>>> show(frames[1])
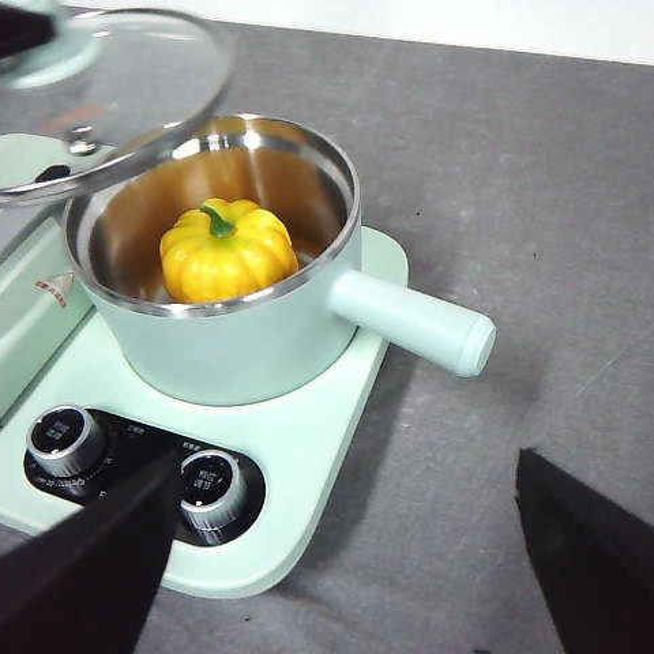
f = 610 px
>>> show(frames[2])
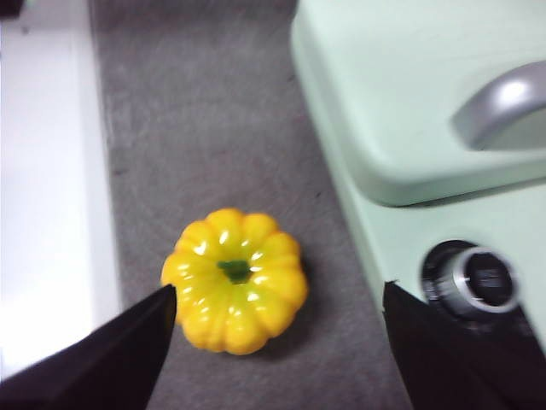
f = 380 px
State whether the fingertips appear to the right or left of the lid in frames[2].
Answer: left
